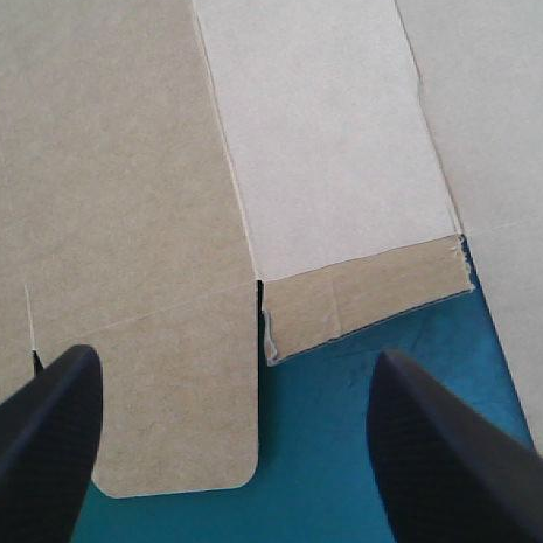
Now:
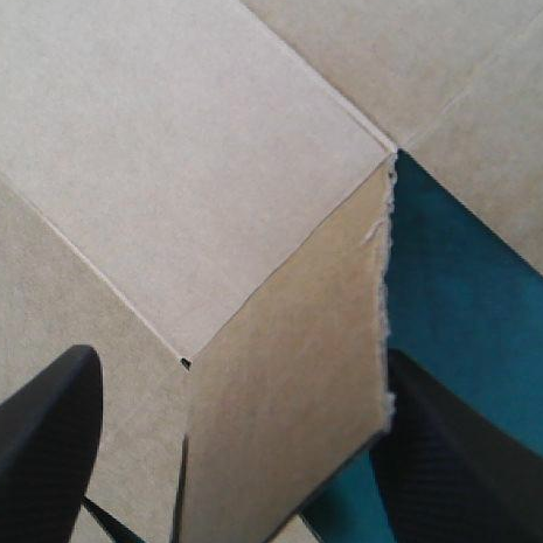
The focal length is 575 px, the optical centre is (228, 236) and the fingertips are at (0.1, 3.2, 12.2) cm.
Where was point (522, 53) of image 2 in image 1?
out of view
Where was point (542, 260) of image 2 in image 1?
[501, 326]
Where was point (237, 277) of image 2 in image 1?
[328, 251]
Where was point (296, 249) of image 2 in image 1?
[373, 254]
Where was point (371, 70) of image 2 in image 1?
[472, 189]
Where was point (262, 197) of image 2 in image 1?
[372, 217]
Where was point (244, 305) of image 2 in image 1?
[321, 269]
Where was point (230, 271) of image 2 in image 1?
[326, 245]
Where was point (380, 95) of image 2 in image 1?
[468, 202]
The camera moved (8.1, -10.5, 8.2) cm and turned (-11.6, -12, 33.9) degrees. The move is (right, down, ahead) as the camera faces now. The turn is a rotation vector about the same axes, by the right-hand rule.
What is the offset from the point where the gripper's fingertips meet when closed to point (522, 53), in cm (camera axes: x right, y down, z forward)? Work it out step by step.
In image 1: out of view, so can't triangulate
Depth ≈ 13.0 cm
Right of the camera = (x - centre x) * depth / focal length = (522 - 228) * 13.0 / 575 = 6.6 cm
Down from the camera = (y - centre y) * depth / focal length = (53 - 236) * 13.0 / 575 = -4.1 cm
From the fingertips = (right, down, depth) - fingertips = (6.6, -4.1, 13.0) - (0.1, 3.2, 12.2) = (6.5, -7.3, 0.8) cm
Between the fingers? no
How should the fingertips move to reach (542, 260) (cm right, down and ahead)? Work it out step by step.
In image 1: (501, 326)
Lens distortion: small
Corrected for the turn = (501, 326) rotated by (11.6, 12, -33.9) degrees = (637, -13)
Disparity in y = -13 - 260 = -273 px
Pixels from centre = -13 - 236 = -249 px
Depth = (focal length * move down - pixels from centre * move ahead) / disparity = (575 * (-10.5) - (-249) * 8.2) / (-273) = (-6037.5 - (-2041.8)) / (-273) = -3995.7 / (-273) = 14.6 cm
Right of the camera = (x - centre x) * depth / focal length = (542 - 228) * 14.6 / 575 = 8.0 cm
Down from the camera = (y - centre y) * depth / focal length = (260 - 236) * 14.6 / 575 = 0.6 cm
From the fingertips = (right, down, depth) - fingertips = (8.0, 0.6, 14.6) - (0.1, 3.2, 12.2) = (7.9, -2.6, 2.4) cm
Between the fingers? no
